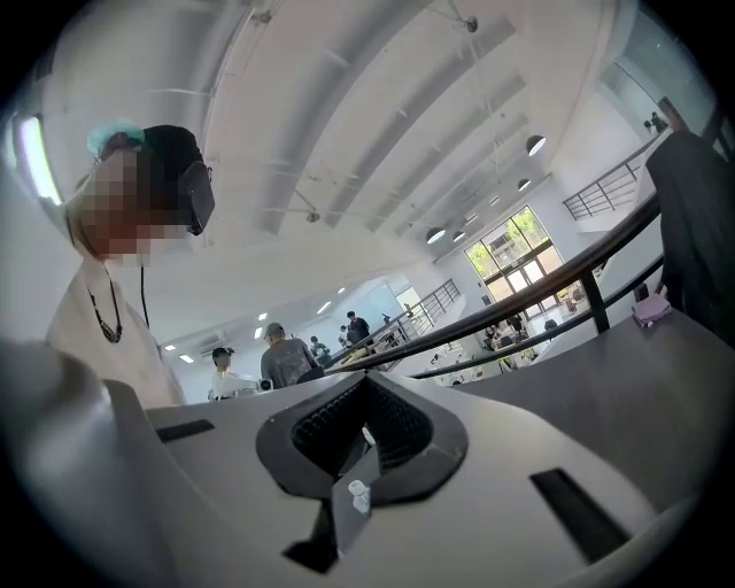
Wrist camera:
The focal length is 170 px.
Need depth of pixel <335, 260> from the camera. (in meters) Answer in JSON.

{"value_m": 3.22}

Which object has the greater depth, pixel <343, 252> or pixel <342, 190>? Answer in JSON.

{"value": "pixel <343, 252>"}

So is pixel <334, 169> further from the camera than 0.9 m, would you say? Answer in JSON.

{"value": true}

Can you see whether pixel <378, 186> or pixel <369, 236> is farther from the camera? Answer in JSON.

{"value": "pixel <369, 236>"}

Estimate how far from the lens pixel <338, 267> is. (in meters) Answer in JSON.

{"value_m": 3.22}

